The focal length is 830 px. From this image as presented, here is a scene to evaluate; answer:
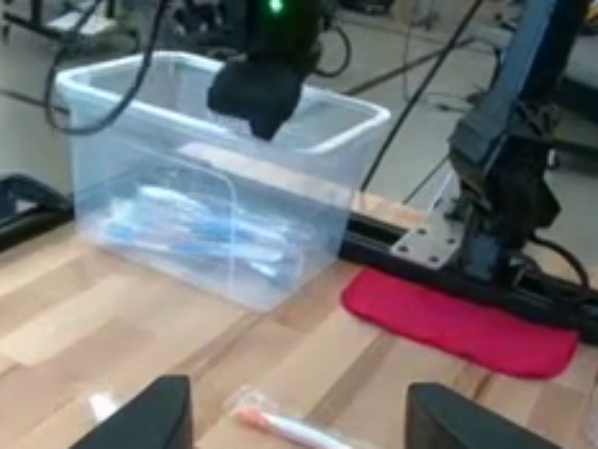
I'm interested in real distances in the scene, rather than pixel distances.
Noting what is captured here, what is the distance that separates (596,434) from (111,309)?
1.216ft

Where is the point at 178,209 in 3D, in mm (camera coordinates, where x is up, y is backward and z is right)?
(12, -697, -103)

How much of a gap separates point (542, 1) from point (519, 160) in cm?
12.7

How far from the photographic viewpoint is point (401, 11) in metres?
5.415

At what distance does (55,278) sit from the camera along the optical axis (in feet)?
2.219

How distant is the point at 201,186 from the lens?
0.679 m

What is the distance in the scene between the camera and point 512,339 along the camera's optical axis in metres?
0.702

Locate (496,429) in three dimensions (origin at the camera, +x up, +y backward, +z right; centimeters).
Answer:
(-2.2, -9.0, 2.1)

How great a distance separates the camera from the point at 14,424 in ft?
1.651

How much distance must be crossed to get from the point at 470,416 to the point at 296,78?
0.548 metres

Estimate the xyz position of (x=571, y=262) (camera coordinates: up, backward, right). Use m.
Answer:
(-0.037, -0.804, 0.253)

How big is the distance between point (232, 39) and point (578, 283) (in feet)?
1.363

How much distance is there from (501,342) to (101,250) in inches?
13.93

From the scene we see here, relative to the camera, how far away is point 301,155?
0.628 m

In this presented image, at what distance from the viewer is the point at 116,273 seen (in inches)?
27.65

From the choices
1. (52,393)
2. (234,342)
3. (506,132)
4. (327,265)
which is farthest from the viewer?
(327,265)

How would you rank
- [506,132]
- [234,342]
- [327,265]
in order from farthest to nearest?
[327,265] > [506,132] > [234,342]

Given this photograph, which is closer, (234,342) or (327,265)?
(234,342)

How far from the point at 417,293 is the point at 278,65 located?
250 mm

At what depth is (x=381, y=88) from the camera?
4451mm

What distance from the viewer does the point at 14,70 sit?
12.867 ft

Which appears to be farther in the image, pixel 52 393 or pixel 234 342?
pixel 234 342

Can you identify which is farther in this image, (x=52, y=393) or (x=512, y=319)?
(x=512, y=319)
